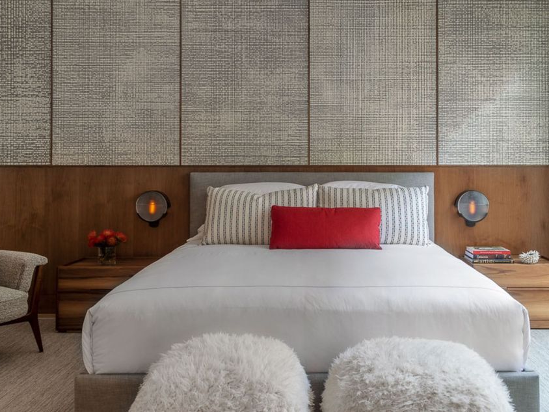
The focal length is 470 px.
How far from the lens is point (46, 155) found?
145 inches

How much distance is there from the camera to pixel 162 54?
3597 mm

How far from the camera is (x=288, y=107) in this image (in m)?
3.56

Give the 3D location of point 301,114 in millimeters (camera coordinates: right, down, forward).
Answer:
(211, -705, 3561)

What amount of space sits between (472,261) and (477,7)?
1.93 metres

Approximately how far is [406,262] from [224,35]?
228cm

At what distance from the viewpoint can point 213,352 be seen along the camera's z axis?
1.51 m

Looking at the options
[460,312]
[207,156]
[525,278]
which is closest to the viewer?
[460,312]

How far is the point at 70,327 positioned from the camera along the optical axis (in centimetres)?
327

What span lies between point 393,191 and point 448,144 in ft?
2.51

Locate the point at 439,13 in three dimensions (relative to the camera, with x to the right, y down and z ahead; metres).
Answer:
(1.26, -1.47, 3.47)

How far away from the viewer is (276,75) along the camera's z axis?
140 inches

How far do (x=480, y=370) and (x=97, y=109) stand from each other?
3229 mm

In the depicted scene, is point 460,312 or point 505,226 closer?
point 460,312

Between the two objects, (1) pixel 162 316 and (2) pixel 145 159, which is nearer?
(1) pixel 162 316

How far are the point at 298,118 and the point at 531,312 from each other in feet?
7.05

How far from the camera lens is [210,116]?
3.59 metres

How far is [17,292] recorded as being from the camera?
278 cm

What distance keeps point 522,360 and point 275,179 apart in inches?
86.6

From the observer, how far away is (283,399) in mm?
1386

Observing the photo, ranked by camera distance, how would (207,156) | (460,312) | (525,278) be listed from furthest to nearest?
1. (207,156)
2. (525,278)
3. (460,312)

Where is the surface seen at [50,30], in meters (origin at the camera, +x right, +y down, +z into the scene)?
(-1.70, -1.33, 3.64)

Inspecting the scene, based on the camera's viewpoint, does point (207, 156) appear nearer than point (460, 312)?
No
